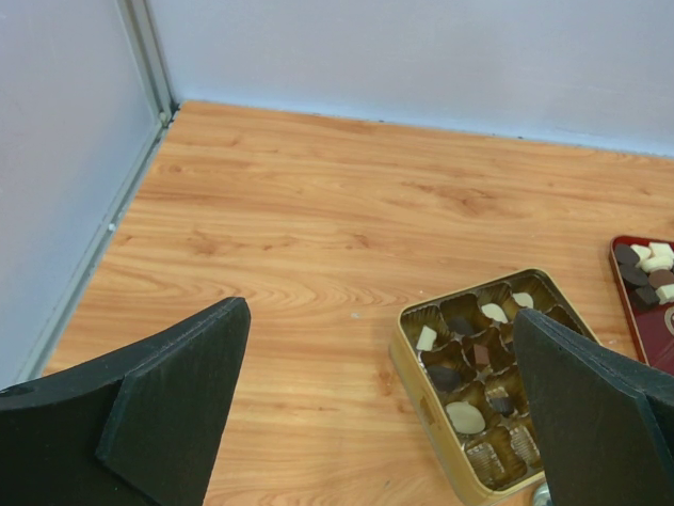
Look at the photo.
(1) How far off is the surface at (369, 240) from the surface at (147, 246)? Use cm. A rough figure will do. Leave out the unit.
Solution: 26
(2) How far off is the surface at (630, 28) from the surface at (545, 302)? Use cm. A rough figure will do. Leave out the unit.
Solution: 41
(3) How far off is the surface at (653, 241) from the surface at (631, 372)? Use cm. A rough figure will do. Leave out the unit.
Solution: 60
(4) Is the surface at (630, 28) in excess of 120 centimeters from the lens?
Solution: no
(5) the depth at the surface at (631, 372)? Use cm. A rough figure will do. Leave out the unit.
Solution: 8
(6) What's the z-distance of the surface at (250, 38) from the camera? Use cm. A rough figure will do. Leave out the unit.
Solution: 66
